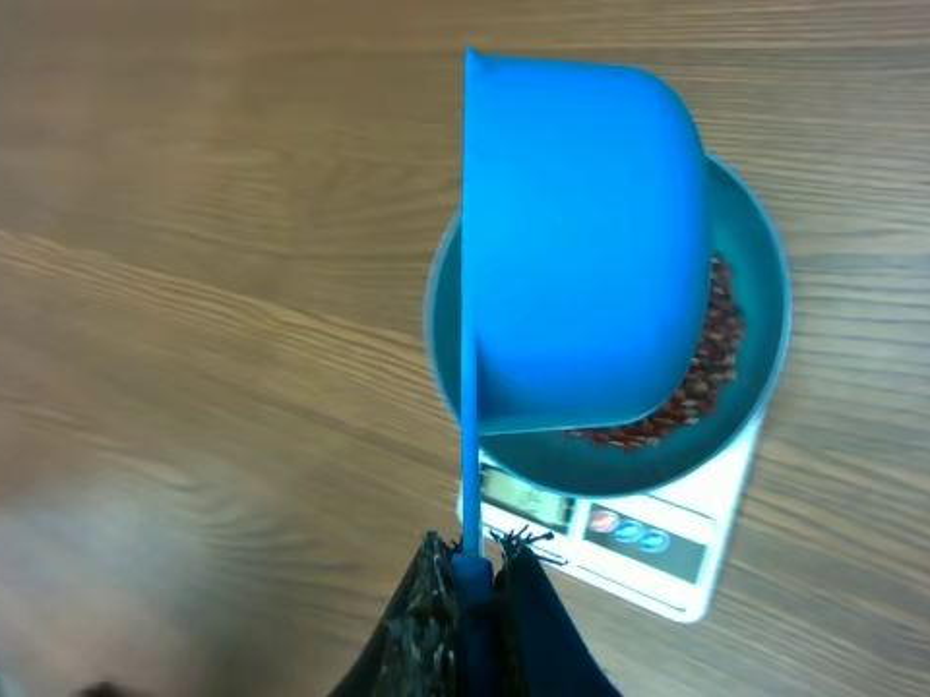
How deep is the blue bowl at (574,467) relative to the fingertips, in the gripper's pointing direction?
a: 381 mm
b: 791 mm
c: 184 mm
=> c
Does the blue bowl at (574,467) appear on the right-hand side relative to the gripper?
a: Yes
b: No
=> a
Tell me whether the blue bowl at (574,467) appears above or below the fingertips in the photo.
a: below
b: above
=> b
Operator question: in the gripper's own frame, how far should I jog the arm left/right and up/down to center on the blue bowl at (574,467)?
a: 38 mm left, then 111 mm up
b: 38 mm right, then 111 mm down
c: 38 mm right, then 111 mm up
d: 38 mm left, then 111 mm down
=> b
